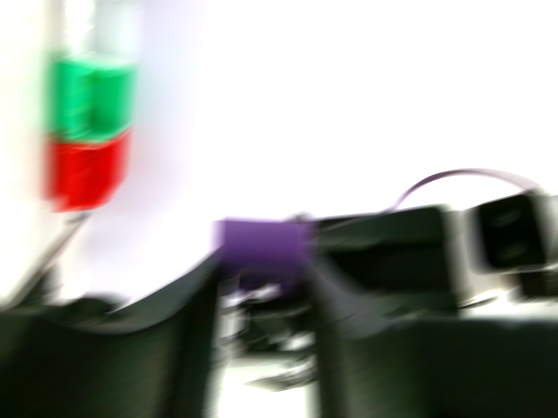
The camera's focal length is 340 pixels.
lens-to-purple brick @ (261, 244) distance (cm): 11.4
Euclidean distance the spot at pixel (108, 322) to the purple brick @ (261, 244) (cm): 5.6
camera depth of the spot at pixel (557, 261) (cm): 17.2
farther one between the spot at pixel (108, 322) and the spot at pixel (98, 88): spot at pixel (98, 88)
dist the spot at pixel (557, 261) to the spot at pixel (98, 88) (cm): 73.4
